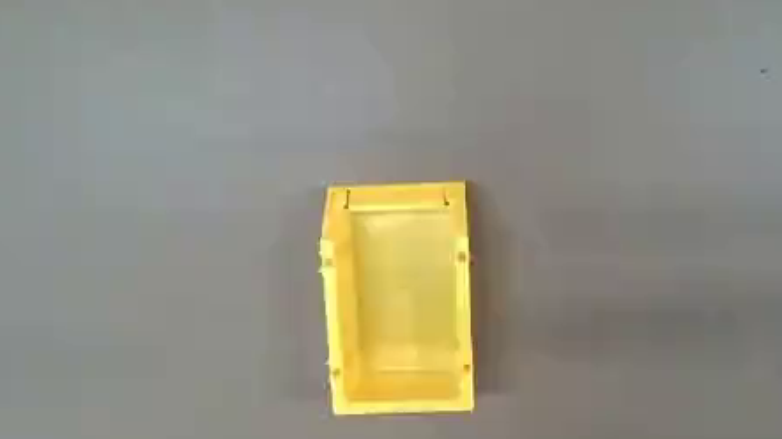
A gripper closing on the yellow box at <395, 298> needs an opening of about 0.115 m.
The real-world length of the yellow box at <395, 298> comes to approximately 0.186 m.
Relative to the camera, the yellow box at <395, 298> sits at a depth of 0.607 m.
